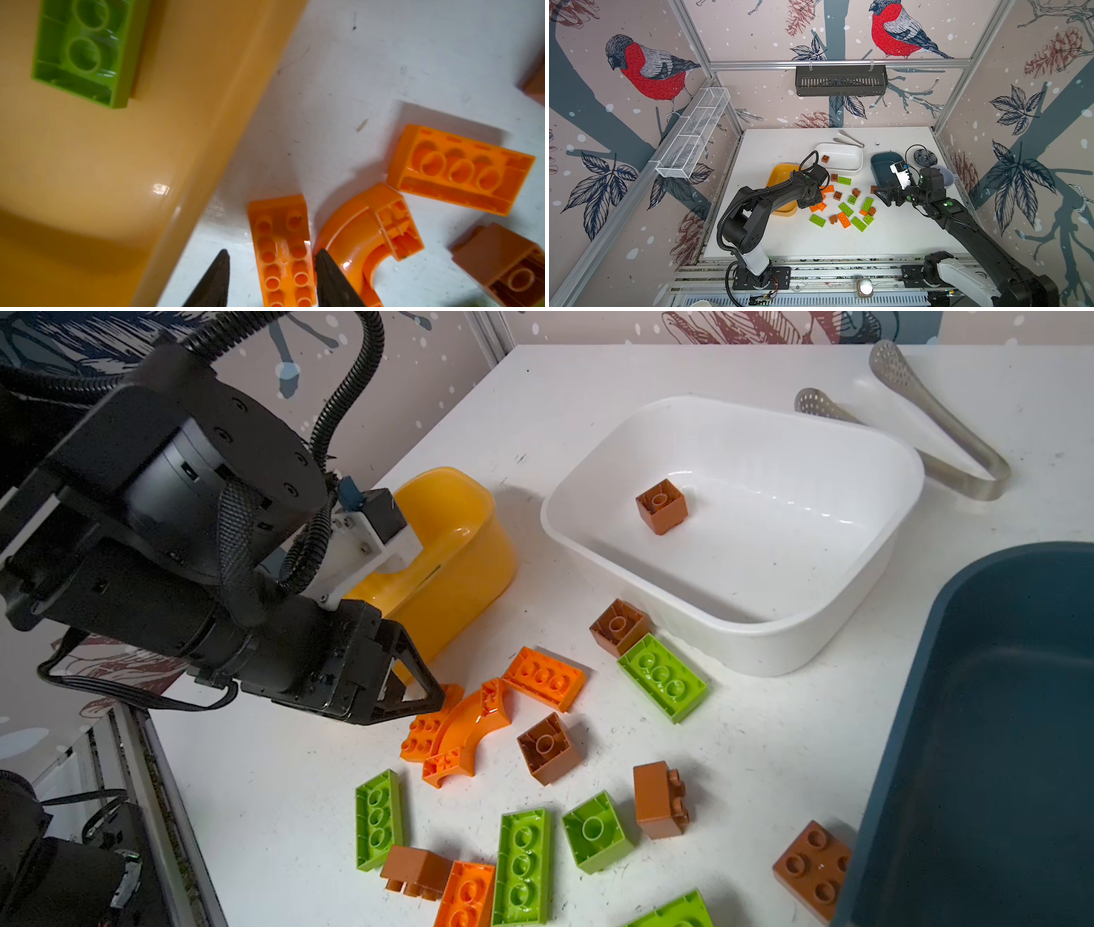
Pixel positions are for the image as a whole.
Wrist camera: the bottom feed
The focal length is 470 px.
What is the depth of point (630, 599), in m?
0.341
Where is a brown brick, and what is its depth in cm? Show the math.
Pixel: (813, 868)
Endpoints: (798, 898), (843, 842)
Apparent span = sqrt((843 - 798)^2 + (898 - 842)^2) = 72 px
Real span ≈ 3.3 cm
Depth = focal length * real span / apparent span = 470 * 3.3 / 72 = 21.5 cm
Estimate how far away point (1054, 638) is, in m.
0.241
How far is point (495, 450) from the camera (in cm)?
59.6
